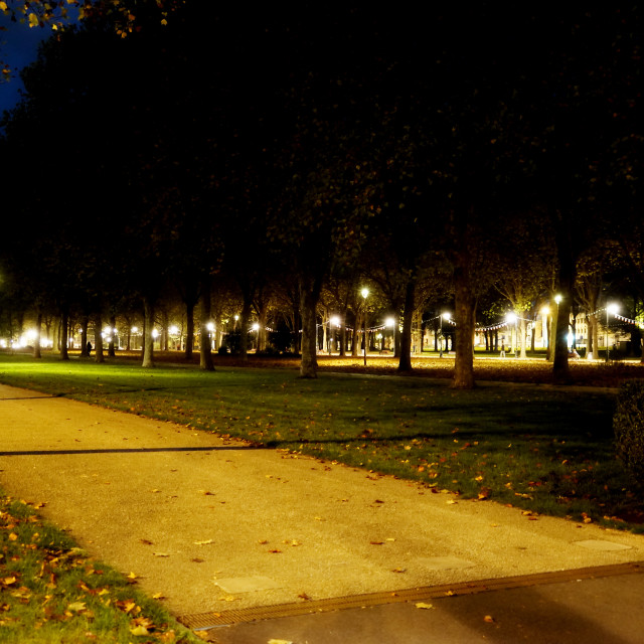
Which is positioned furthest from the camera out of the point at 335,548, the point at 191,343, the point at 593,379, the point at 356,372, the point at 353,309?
the point at 353,309

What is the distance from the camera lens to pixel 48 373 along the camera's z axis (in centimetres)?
3347

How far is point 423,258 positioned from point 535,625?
28260 millimetres

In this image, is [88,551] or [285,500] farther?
[285,500]

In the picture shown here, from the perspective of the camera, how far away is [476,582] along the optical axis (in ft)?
17.0

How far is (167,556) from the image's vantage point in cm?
577

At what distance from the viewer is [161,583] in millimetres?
5086

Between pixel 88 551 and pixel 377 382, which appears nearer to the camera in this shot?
pixel 88 551

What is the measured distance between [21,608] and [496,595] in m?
3.19

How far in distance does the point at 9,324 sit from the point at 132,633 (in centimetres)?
7616

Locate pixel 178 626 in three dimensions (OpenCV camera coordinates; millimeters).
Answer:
(-877, 1863, 4211)

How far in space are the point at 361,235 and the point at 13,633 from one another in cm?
1407

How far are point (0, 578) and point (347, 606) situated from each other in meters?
2.49

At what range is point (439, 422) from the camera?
1480 cm

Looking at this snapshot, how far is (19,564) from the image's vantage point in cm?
529

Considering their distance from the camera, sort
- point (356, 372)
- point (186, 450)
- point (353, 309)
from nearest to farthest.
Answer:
point (186, 450), point (356, 372), point (353, 309)

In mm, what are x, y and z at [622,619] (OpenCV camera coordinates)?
(1938, 1919, 4441)

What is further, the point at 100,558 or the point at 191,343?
the point at 191,343

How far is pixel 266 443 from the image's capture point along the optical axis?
40.8 ft

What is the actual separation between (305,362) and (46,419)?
15.1 meters

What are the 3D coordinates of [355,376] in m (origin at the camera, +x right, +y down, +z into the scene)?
(1.55, 2.52, 31.67)

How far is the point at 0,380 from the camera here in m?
28.4

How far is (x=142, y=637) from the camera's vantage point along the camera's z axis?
402cm
